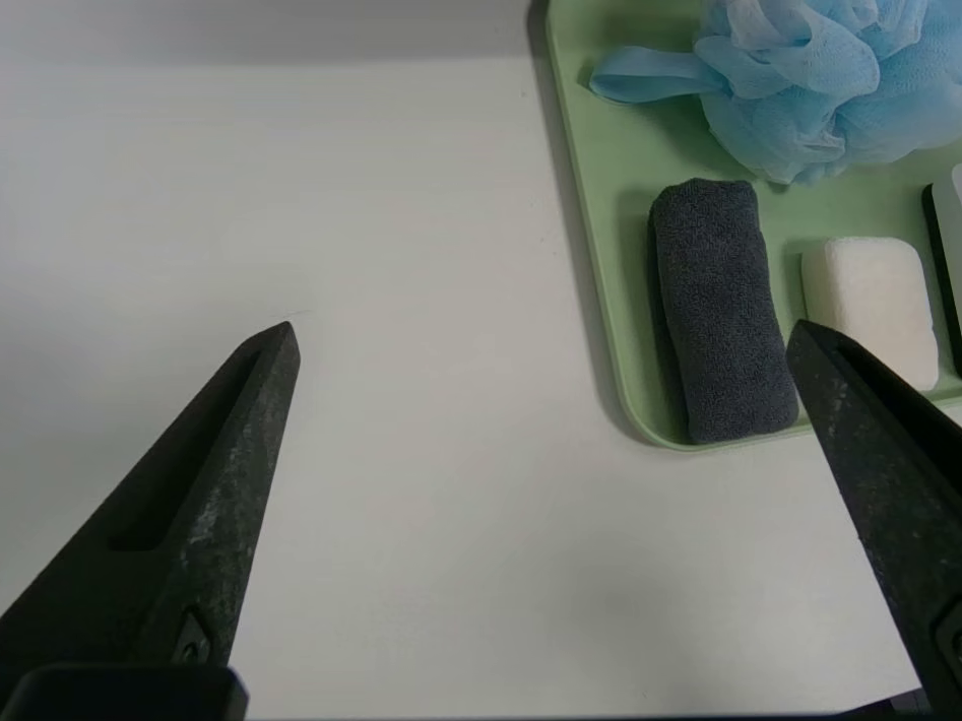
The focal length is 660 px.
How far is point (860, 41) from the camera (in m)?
0.279
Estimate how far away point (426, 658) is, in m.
0.290
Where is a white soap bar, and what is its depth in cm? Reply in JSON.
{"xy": [862, 272], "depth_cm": 34.4}
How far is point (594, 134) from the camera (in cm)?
35.5
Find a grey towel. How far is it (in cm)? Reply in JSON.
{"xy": [741, 397], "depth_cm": 29.9}
